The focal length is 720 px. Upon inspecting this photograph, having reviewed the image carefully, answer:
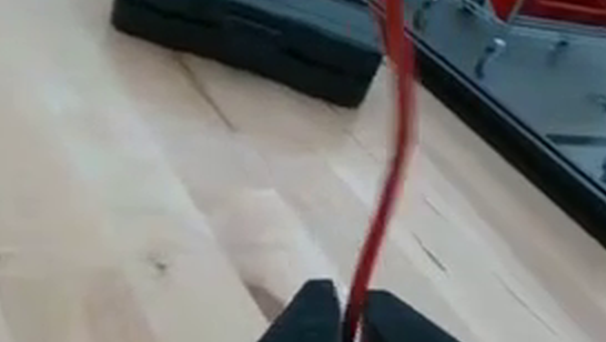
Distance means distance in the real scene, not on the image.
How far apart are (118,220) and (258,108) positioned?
14.0 cm

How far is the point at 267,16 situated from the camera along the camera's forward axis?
0.411 metres

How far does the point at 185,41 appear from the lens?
415 millimetres

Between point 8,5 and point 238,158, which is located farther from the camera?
point 8,5

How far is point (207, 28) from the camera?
412mm

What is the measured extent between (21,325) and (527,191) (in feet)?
0.995

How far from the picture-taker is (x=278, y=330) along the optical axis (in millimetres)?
88

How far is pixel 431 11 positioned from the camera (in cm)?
341.9

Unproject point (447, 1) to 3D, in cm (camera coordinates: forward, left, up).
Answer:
(343.6, -67.7, 79.9)

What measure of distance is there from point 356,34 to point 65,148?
19.4 centimetres

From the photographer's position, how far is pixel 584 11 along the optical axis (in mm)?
3191

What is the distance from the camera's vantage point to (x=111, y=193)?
28.7cm

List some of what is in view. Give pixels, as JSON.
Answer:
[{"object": "red cord", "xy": [400, 96]}]

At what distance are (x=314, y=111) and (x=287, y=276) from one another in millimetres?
153

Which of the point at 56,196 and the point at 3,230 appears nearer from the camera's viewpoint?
the point at 3,230

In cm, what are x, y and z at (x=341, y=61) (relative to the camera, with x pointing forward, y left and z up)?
(41.9, -2.1, 6.3)

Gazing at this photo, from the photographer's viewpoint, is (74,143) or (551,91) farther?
(551,91)

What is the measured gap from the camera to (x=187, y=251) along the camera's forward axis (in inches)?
10.74
